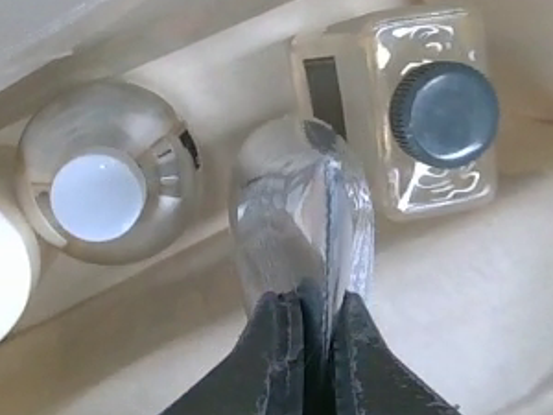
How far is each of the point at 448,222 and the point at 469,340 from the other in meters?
0.048

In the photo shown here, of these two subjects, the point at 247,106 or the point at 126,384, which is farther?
the point at 247,106

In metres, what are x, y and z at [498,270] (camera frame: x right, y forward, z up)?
(0.081, 0.259, -0.023)

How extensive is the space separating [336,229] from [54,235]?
0.185 meters

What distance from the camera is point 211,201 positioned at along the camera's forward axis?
406 mm

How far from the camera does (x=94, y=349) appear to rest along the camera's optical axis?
1.116 feet

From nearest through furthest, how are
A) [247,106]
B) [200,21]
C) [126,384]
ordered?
[126,384] < [200,21] < [247,106]

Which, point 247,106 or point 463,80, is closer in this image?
point 463,80

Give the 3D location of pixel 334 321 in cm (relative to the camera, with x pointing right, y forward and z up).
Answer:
(1.0, 12.0, -1.9)

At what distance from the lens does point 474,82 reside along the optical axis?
236 mm

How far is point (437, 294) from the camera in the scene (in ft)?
0.853

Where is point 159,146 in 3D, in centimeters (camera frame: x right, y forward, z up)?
(-4.4, 28.0, 2.3)

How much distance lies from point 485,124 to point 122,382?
160 mm

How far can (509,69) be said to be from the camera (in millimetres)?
328

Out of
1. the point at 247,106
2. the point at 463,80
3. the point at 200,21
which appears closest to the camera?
the point at 463,80

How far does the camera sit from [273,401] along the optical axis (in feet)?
0.288

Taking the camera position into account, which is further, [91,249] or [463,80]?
[91,249]

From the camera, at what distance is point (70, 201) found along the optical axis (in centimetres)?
24.1

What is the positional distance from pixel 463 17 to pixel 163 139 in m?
0.121

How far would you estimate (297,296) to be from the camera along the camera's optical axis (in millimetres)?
138

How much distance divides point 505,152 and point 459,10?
9.9 centimetres

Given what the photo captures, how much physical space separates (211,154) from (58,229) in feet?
0.448

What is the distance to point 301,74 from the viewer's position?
1.246 feet
